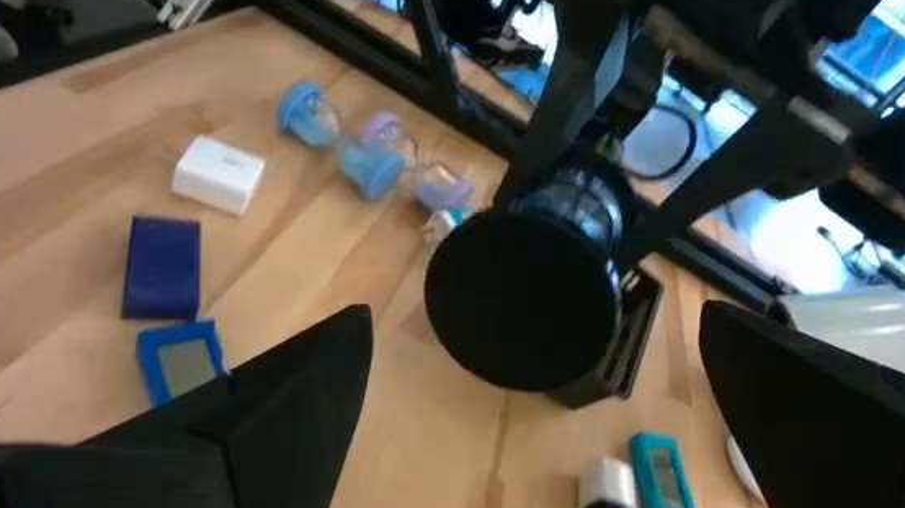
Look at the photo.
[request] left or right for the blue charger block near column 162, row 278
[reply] Should be left.
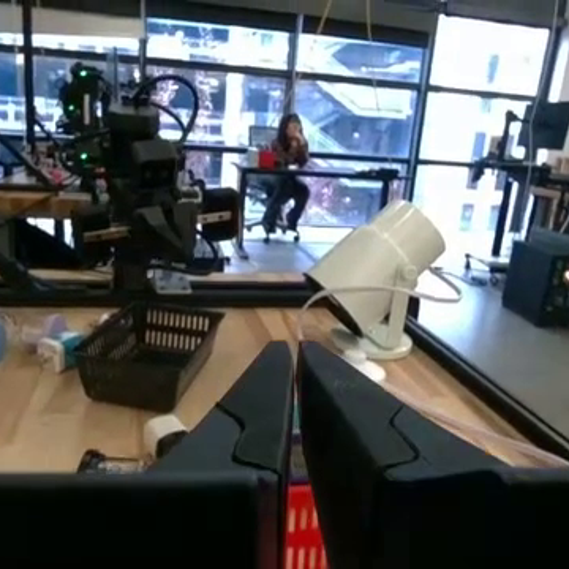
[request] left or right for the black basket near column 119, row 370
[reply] Should be left.
